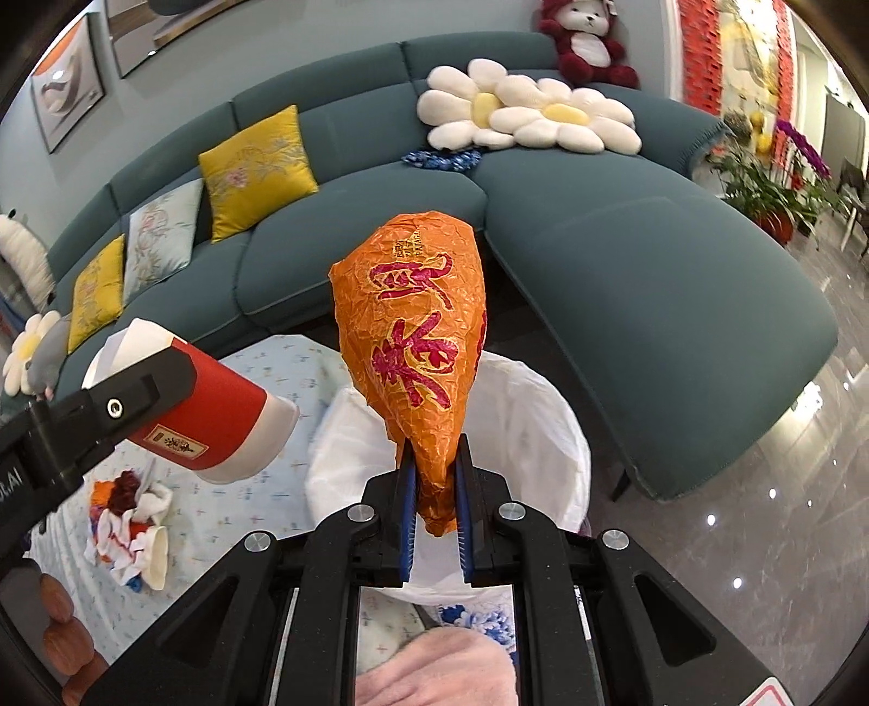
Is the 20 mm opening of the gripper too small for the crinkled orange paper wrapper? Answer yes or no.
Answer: Yes
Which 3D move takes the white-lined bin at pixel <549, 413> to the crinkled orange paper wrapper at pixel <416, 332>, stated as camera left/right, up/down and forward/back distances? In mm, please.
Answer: Left 112 mm / up 57 mm / back 183 mm
